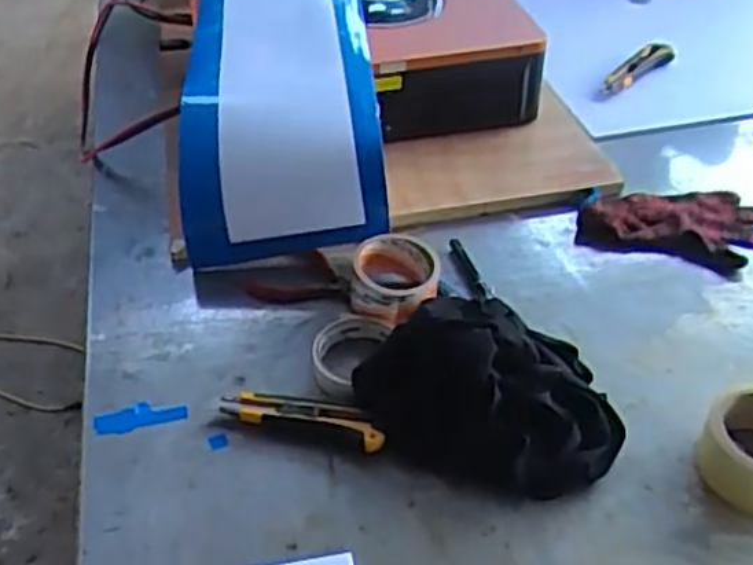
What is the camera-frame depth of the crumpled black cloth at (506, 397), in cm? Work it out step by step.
Edges: (388, 335), (607, 472)
True span across the view ≈ 22.2 cm
Span in pixels = √((607 − 388)² + (472 − 335)²) = 258 px
Focal length ≈ 860 px
Distance from the camera = focal length × true span ÷ span in pixels = 860 × 22.2 ÷ 258 = 74.0 cm
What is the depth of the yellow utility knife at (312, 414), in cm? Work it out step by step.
Edges: (223, 396), (386, 437)
True span across the view ≈ 14.9 cm
Span in pixels = √((386 − 223)² + (437 − 396)²) = 168 px
Distance from the camera = focal length × true span ÷ span in pixels = 860 × 14.9 ÷ 168 = 76.3 cm
